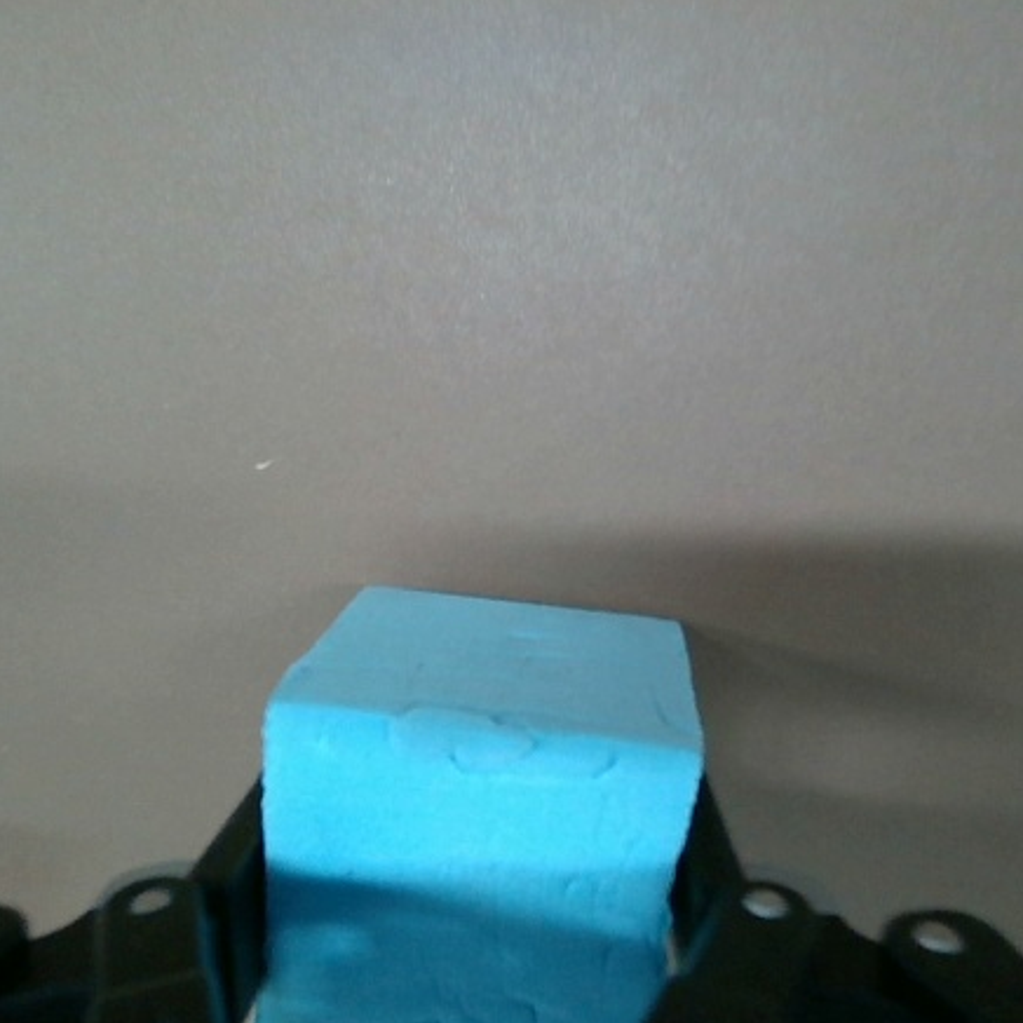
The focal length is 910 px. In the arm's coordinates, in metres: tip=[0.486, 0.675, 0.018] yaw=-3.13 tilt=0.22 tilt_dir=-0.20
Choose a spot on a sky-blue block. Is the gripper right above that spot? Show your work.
Sky-blue block: pixel (484, 761)
Going straight down, the gripper lands at: (490, 812)
Gap right in the picture ~ 0.009 m
Gap up in the picture ~ 0.024 m
Picture right, in the arm's axes = (cos(yaw), sin(yaw)) = (cos(-3.13), sin(-3.13)) = (-1.000, -0.012)
Picture up, in the arm's axes = (-sin(yaw), cos(yaw)) = (0.012, -1.000)
Move = gap right * picture right + gap up * picture up = 0.009 * (-1.000, -0.012) + 0.024 * (0.012, -1.000) = (-0.009, -0.024) m
Target = tip + move = (0.486, 0.675) + (-0.009, -0.024) = (0.477, 0.651) m
Length of the move = sqrt((-0.009)**2 + (-0.024)**2) = 0.026 m
Lined up (within 0.02 m)? 0.026 >= 0.02, so no
